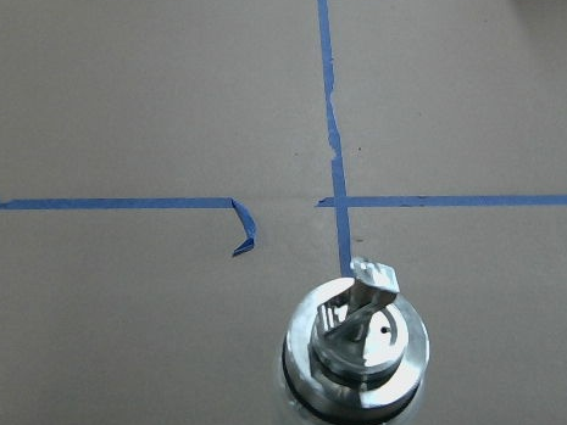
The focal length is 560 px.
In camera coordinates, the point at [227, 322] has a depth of 33.1 cm.
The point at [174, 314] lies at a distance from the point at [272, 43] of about 34.2 cm.
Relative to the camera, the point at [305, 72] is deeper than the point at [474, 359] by 22.4 cm.
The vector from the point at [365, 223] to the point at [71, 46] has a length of 35.5 cm.
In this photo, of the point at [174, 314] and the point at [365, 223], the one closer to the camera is the point at [174, 314].
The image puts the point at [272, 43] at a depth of 57.9 cm.
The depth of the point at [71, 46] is 56.2 cm.
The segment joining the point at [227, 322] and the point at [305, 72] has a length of 29.2 cm.
